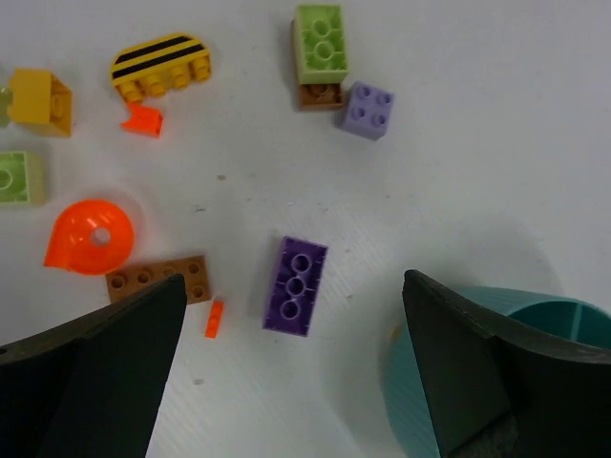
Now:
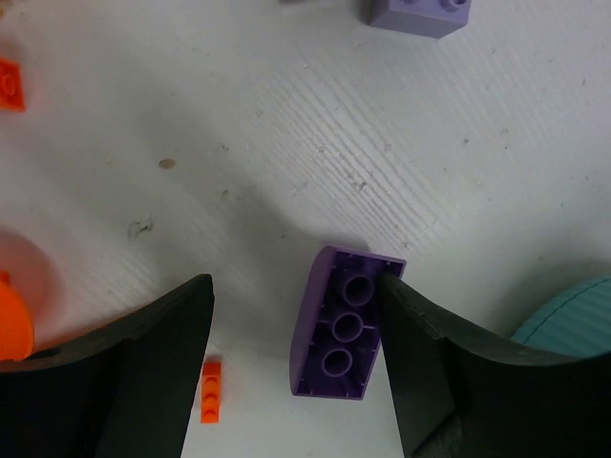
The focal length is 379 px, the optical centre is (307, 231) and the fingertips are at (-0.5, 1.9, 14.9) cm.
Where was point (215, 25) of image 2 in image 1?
[261, 116]
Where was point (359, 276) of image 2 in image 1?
[302, 255]
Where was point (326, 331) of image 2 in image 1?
[282, 288]
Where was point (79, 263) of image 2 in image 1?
[160, 222]
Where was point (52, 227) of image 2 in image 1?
[152, 199]
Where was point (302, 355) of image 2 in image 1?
[268, 303]
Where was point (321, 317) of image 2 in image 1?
[279, 280]
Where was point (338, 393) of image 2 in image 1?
[291, 331]
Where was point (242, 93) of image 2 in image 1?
[268, 150]
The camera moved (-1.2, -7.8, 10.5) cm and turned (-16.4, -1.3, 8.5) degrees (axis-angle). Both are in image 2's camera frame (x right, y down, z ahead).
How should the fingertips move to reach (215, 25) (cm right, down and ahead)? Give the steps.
In image 1: (261, 116)
Lens distortion: small
With the camera's turn undone = (261, 116) rotated by (16.4, 1.3, -8.5) degrees = (236, -7)
Disparity in y = -7 - 25 = -32 px
Pixels from centre = -7 - 231 = -238 px
Depth = (focal length * move down - pixels from centre * move ahead) / disparity = (379 * (-7.8) - (-238) * 10.5) / (-32) = (-2956.2 - (-2499)) / (-32) = -457.2 / (-32) = 14.3 cm
Right of the camera = (x - centre x) * depth / focal length = (215 - 307) * 14.3 / 379 = -3.5 cm
Down from the camera = (y - centre y) * depth / focal length = (25 - 231) * 14.3 / 379 = -7.8 cm
Offset = (right, down, depth) - fingertips = (-3.5, -7.8, 14.3) - (-0.5, 1.9, 14.9) = (-3.0, -9.7, -0.6) cm
Would the fingertips close on that exact spot? no
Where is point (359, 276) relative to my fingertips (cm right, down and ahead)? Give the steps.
In image 1: (302, 255)
Lens distortion: small
With the camera's turn undone = (302, 255) rotated by (16.4, 1.3, -8.5) degrees = (306, 145)
Disparity in y = 145 - 276 = -131 px
Pixels from centre = 145 - 231 = -86 px
Depth = (focal length * move down - pixels from centre * move ahead) / disparity = (379 * (-7.8) - (-86) * 10.5) / (-131) = (-2956.2 - (-903)) / (-131) = -2053.2 / (-131) = 15.7 cm
Right of the camera = (x - centre x) * depth / focal length = (359 - 307) * 15.7 / 379 = 2.2 cm
Down from the camera = (y - centre y) * depth / focal length = (276 - 231) * 15.7 / 379 = 1.9 cm
Offset = (right, down, depth) - fingertips = (2.2, 1.9, 15.7) - (-0.5, 1.9, 14.9) = (2.7, 0.0, 0.8) cm
Would the fingertips close on that exact spot? maybe
